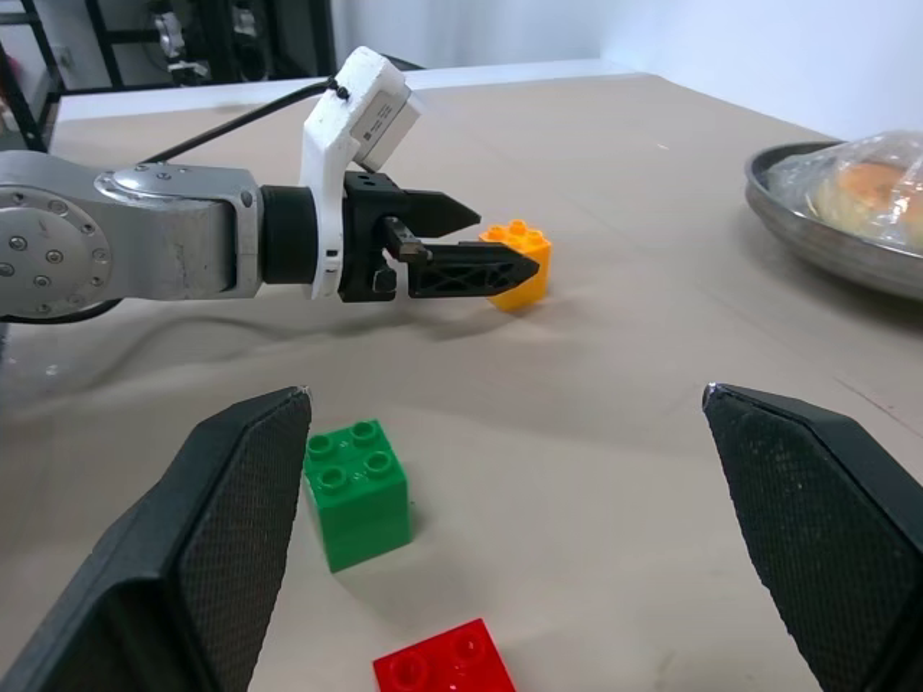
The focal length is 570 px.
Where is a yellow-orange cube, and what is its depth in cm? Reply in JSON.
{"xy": [534, 286], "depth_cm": 32.8}
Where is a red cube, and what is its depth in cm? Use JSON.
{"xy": [449, 668], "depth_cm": 14.0}
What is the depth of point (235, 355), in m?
0.29
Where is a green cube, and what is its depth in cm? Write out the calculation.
Location: (355, 489)
Endpoints: (342, 429), (377, 555)
Size in the image = sqrt((377 - 342)**2 + (555 - 429)**2) = 131 px
Real size ~ 4.6 cm
Depth = focal length * real size / size in the image = 570 * 4.6 / 131 = 20.0 cm
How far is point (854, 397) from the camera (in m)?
0.27
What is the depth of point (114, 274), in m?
0.23
